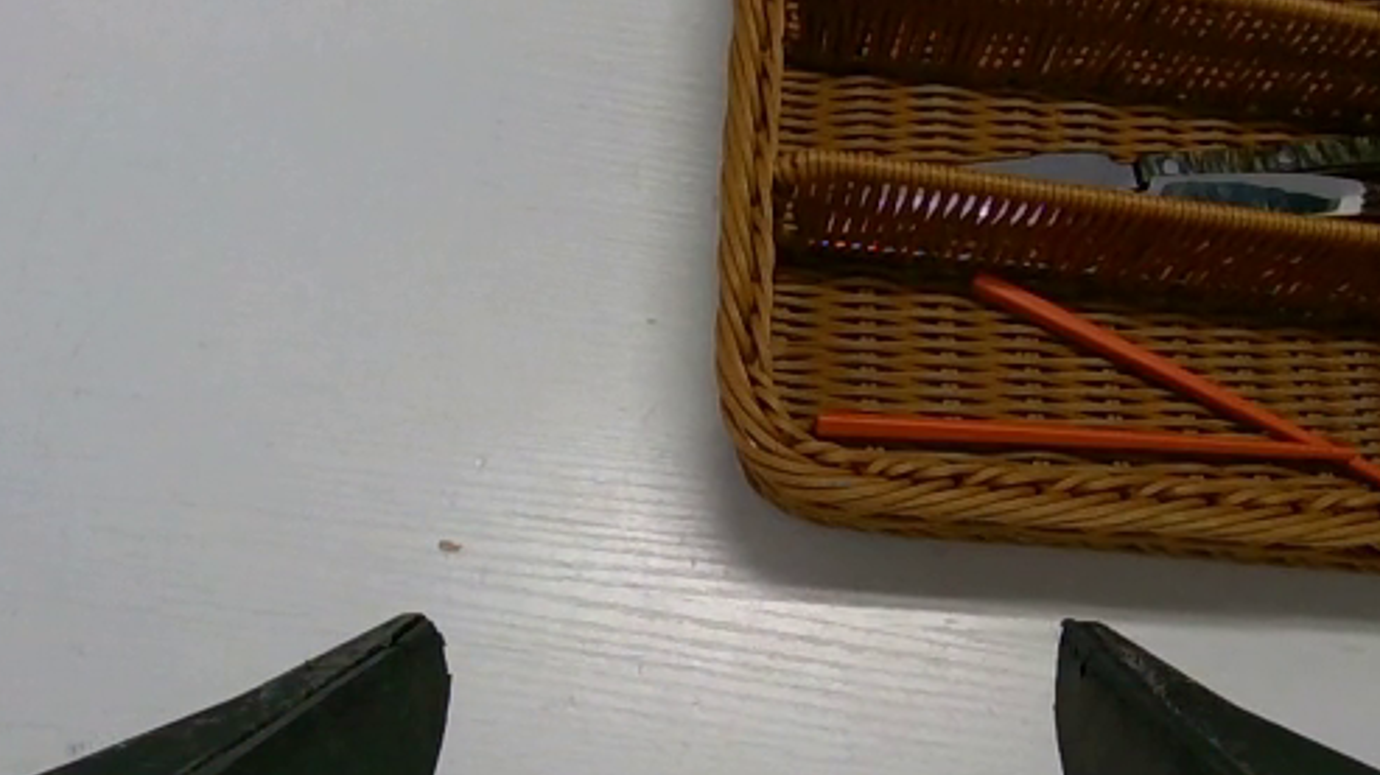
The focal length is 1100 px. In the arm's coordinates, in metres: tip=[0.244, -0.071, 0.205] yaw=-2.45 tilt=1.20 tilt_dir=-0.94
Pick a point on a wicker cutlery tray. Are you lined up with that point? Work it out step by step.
Wicker cutlery tray: at (958, 4)
Where the gripper would land, going straight down: (671, 772)
Offset right in the image ≈ 0.087 m
Offset up in the image ≈ 0.257 m
Image right, in the arm's axes = (cos(yaw), sin(yaw)) = (cos(-2.45), sin(-2.45)) = (-0.770, -0.638)
Image up, in the arm's axes = (-sin(yaw), cos(yaw)) = (0.638, -0.770)
Move = offset right × image right + offset up × image up = 0.087 × (-0.770, -0.638) + 0.257 × (0.638, -0.770) = (0.097, -0.253) m
New position = tip + move = (0.244, -0.071) + (0.097, -0.253) = (0.341, -0.324) m
Length of the move = √(0.097² + (-0.253)²) = 0.271 m
Lined up (within 0.02 m)? 0.271 ≥ 0.02, so no
